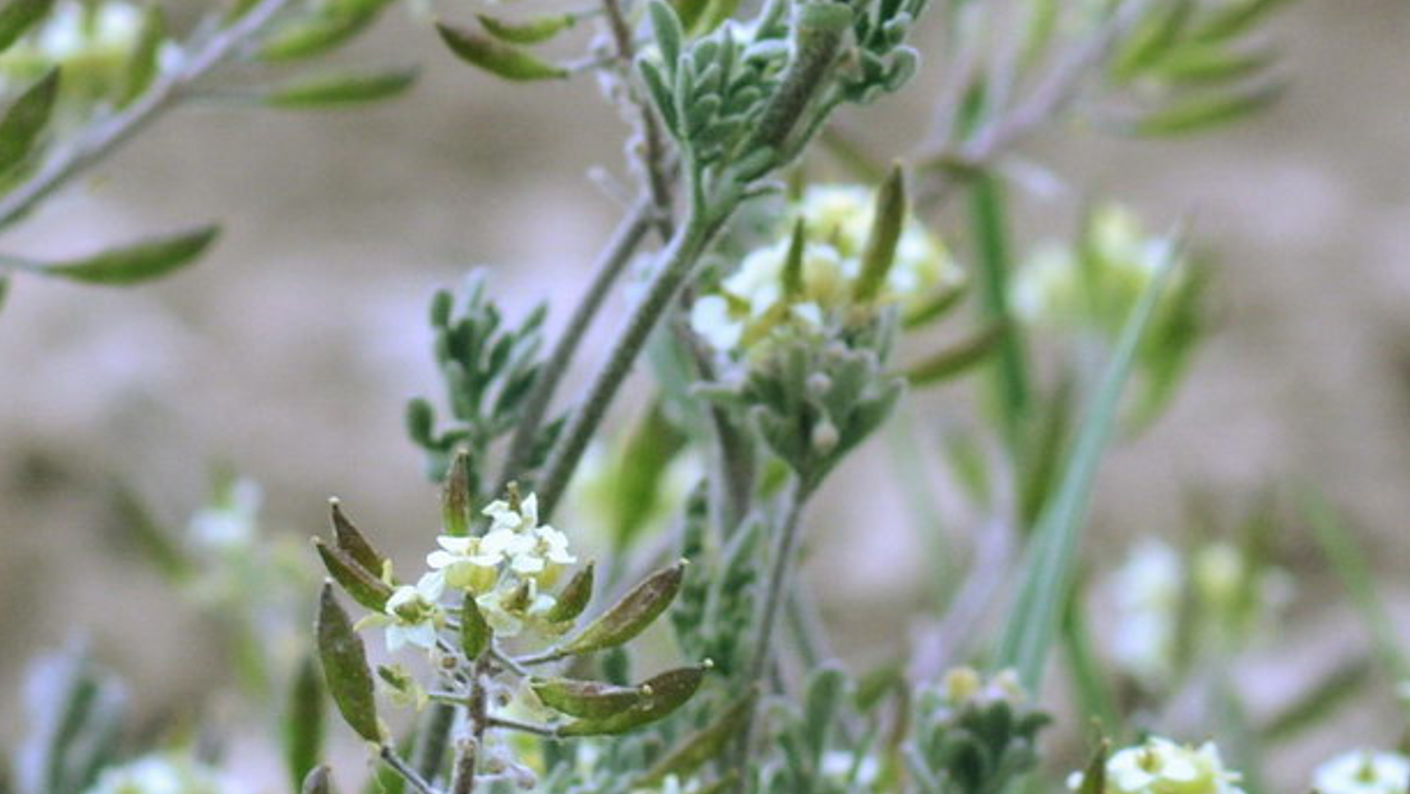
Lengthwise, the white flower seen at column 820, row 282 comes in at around 1.4 centimeters.
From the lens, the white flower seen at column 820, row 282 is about 29.5 centimeters away.
